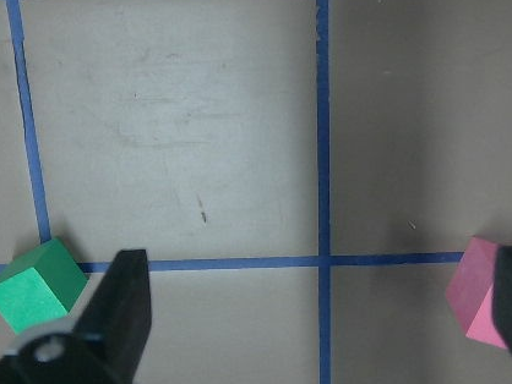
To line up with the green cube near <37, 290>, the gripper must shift left.
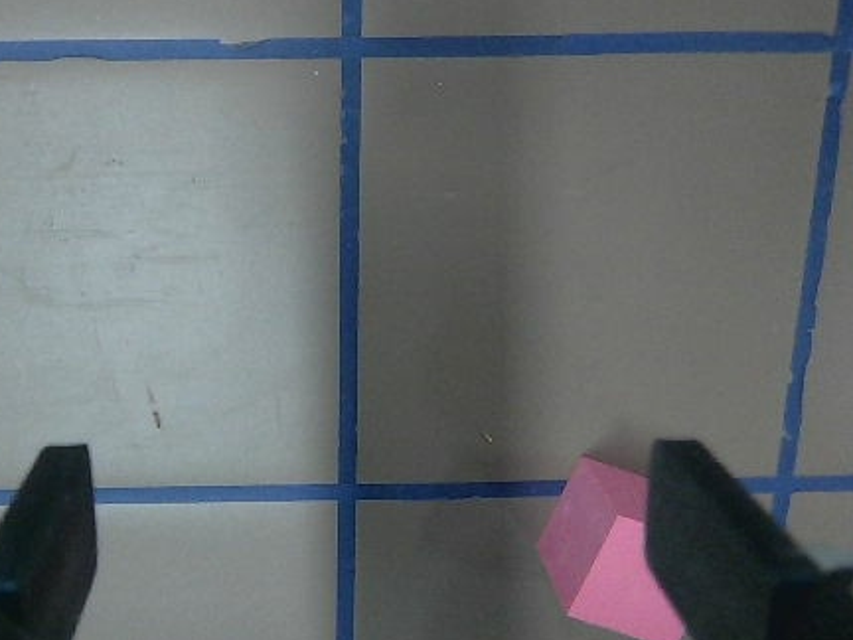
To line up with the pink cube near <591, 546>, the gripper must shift right.
